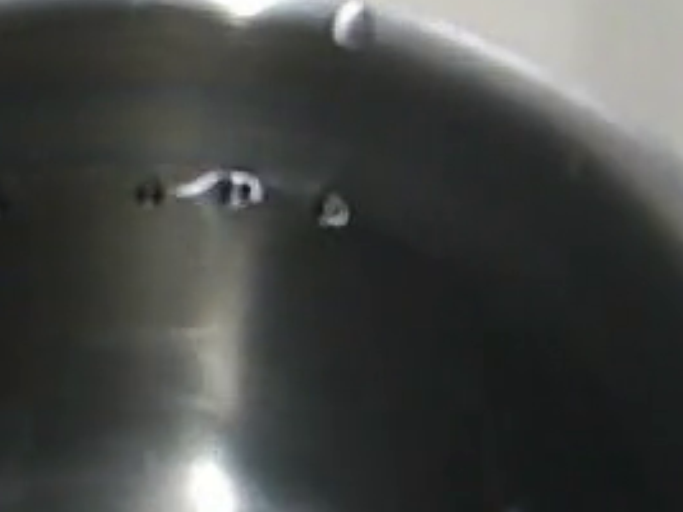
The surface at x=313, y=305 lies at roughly 0.13 m from the camera.
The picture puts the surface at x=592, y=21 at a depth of 0.27 m.
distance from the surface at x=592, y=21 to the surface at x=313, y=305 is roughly 0.16 m
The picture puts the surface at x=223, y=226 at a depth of 0.13 m.
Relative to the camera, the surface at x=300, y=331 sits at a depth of 0.13 m.
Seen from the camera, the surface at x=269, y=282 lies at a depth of 0.13 m.
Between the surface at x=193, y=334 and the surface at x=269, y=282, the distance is 0.01 m.
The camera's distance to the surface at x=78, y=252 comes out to 0.13 m.
